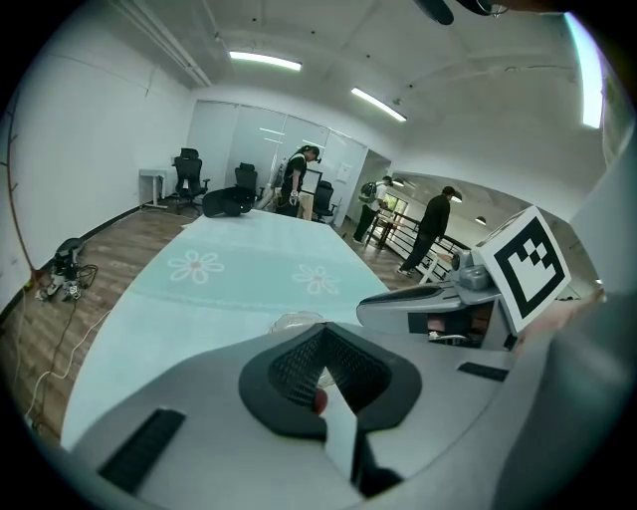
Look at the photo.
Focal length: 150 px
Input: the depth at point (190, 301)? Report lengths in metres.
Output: 0.262 m
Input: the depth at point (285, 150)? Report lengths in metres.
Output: 3.015 m
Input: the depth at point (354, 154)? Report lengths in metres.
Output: 3.452 m
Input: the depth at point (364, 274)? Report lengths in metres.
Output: 0.605 m
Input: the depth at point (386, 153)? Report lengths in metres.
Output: 3.561 m
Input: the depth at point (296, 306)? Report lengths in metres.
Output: 0.361 m
